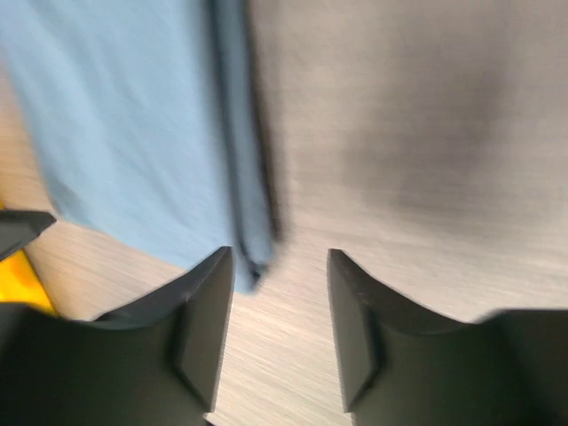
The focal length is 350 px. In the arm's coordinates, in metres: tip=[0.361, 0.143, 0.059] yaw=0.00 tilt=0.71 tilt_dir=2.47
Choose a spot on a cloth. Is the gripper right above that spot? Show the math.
Cloth: at (133, 88)
Spot straight below the gripper: (328, 214)
Error right in the image ≈ -0.108 m
Error up in the image ≈ 0.059 m
Image right, in the arm's axes = (cos(yaw), sin(yaw)) = (cos(0.00), sin(0.00)) = (1.000, 0.000)
Image up, in the arm's axes = (-sin(yaw), cos(yaw)) = (0.000, 1.000)
Move = error right * image right + error up * image up = -0.108 * (1.000, 0.000) + 0.059 * (0.000, 1.000) = (-0.108, 0.059) m
Goal = tip + move = (0.361, 0.143) + (-0.108, 0.059) = (0.253, 0.202) m
Length of the move = sqrt((-0.108)^2 + 0.059^2) = 0.123 m
Lined up (within 0.02 m)? 0.123 >= 0.02, so no
